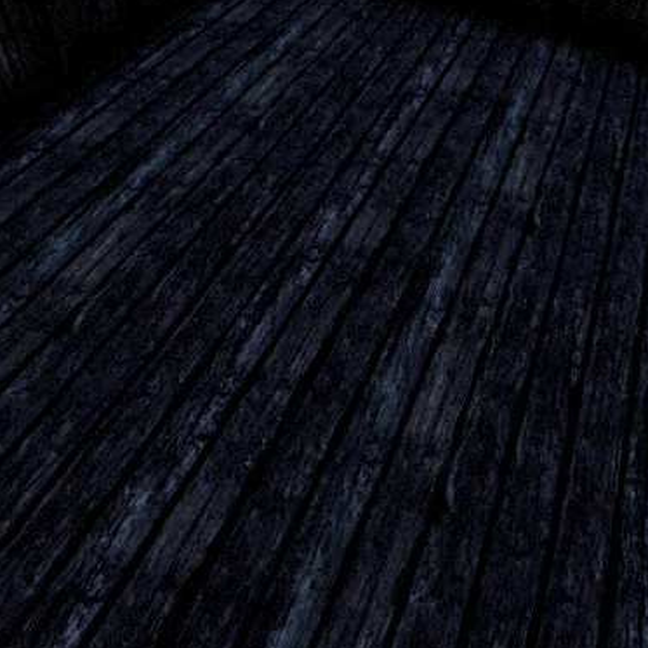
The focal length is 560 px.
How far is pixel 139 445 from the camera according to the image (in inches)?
96.6

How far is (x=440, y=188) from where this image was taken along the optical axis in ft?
12.3

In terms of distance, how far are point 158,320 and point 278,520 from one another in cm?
121

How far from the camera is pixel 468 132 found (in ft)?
13.6

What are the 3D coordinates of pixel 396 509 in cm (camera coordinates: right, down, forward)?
(31, 80, 241)

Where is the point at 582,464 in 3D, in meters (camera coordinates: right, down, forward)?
(1.20, 0.65, 2.63)

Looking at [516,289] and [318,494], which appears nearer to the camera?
[318,494]

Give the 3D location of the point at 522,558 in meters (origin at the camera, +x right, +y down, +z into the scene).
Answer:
(0.82, 0.97, 2.34)

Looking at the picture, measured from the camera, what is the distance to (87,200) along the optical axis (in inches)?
132

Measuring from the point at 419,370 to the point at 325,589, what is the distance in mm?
1148

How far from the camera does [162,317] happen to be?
288cm

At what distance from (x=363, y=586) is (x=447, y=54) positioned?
14.3ft

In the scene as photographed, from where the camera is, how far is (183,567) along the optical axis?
85.6 inches

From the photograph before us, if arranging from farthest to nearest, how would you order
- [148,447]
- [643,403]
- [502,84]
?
[502,84] > [643,403] > [148,447]

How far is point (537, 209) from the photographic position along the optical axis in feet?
12.1

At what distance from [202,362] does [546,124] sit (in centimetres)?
327

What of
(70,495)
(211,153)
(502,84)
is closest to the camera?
(70,495)

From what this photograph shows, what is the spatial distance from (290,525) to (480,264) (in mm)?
1898

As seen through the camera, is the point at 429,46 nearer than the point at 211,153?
No

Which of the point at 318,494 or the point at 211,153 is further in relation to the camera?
the point at 211,153

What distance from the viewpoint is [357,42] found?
189 inches

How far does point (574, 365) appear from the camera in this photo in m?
2.97

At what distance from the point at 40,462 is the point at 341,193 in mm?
2328
